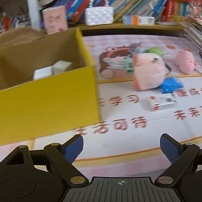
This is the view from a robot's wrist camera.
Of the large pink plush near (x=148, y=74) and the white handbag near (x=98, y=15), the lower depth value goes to the large pink plush.
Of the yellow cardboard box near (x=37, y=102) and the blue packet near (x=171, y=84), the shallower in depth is the yellow cardboard box.
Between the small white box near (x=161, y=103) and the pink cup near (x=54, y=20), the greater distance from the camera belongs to the pink cup.
